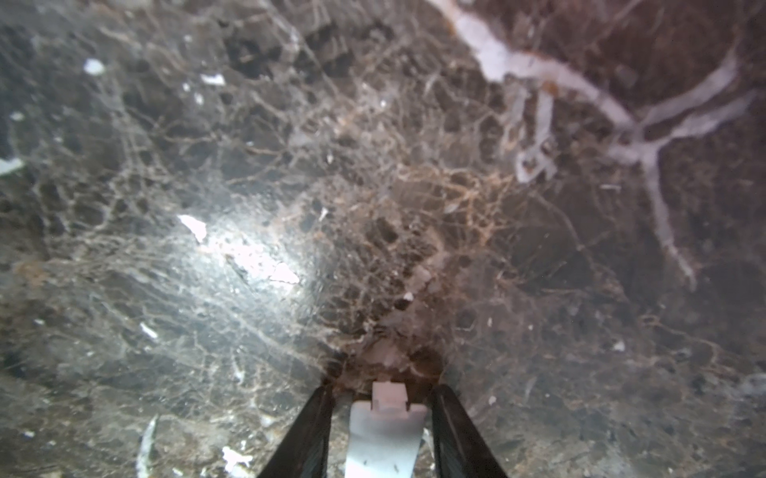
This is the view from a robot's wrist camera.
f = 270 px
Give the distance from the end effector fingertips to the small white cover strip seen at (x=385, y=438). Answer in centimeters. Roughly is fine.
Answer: Approximately 1 cm.
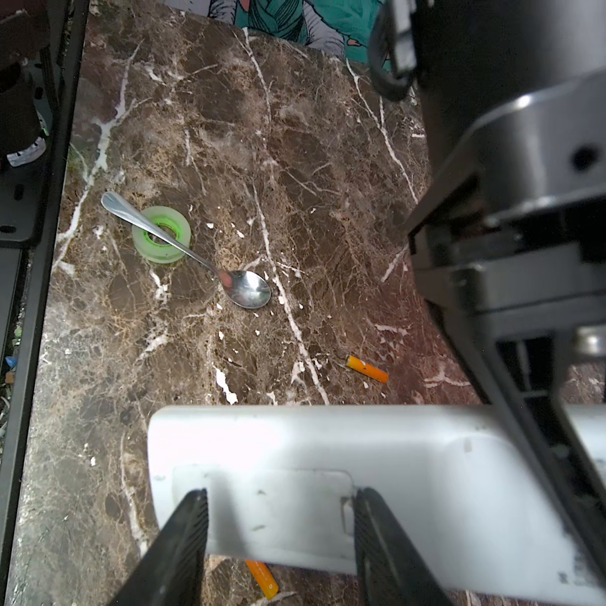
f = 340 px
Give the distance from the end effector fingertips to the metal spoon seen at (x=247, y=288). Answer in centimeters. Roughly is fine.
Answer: Approximately 22 cm.
